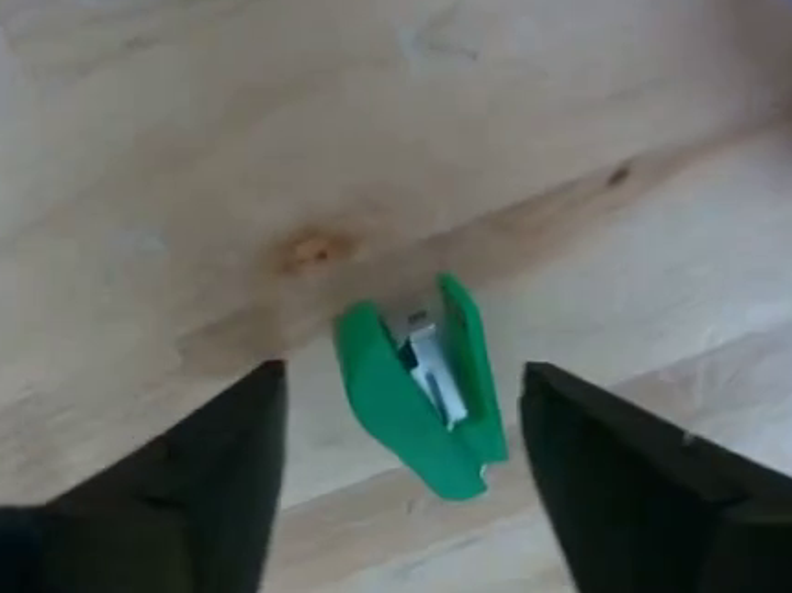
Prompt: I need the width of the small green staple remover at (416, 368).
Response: 2.7 cm

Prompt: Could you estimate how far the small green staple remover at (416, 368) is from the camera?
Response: 11.2 cm

